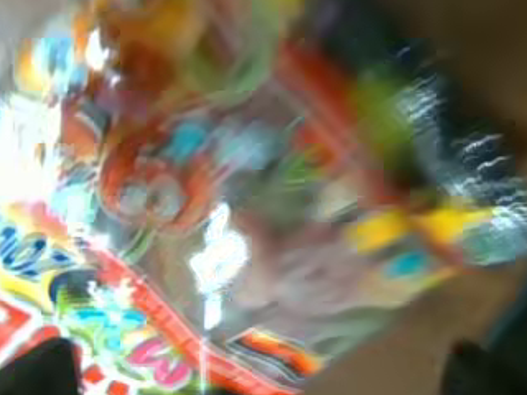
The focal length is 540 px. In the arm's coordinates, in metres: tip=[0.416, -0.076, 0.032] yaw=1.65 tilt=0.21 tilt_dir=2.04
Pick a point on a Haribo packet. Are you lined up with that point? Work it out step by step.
Haribo packet: pixel (219, 208)
Going straight down, the gripper lands at: (227, 277)
Error right in the picture ≈ -0.002 m
Error up in the picture ≈ 0.017 m
Picture right, in the arm's axes = (cos(yaw), sin(yaw)) = (cos(1.65), sin(1.65)) = (-0.079, 0.997)
Picture up, in the arm's axes = (-sin(yaw), cos(yaw)) = (-0.997, -0.079)
Move = error right × picture right + error up × picture up = -0.002 × (-0.079, 0.997) + 0.017 × (-0.997, -0.079) = (-0.017, -0.003) m
New position = tip + move = (0.416, -0.076) + (-0.017, -0.003) = (0.399, -0.079) m
Length of the move = √((-0.017)² + (-0.003)²) = 0.017 m
Lined up (within 0.02 m)? 0.017 < 0.02, so yes
